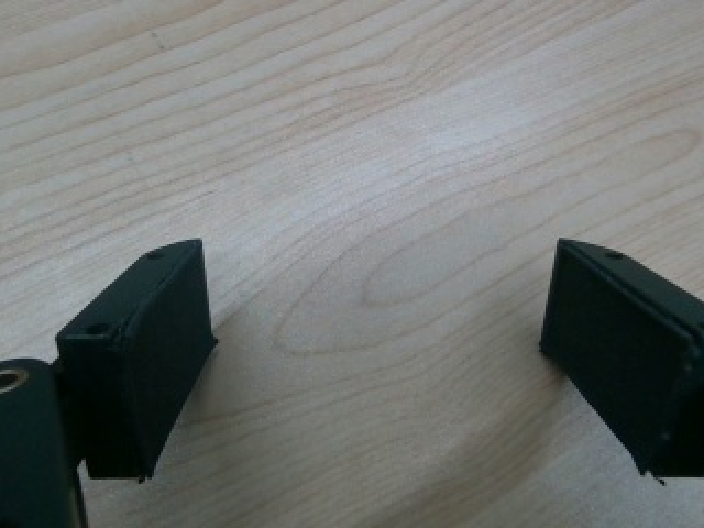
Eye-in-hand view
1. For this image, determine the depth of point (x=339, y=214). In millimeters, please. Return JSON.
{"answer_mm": 117}
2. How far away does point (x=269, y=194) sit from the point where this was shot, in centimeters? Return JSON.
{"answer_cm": 12.0}
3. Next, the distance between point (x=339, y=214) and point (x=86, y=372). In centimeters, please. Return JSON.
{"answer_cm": 7.0}
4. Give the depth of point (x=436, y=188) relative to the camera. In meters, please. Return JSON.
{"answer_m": 0.122}
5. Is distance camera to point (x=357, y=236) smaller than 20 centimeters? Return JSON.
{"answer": true}
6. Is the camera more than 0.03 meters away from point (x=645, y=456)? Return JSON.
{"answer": true}
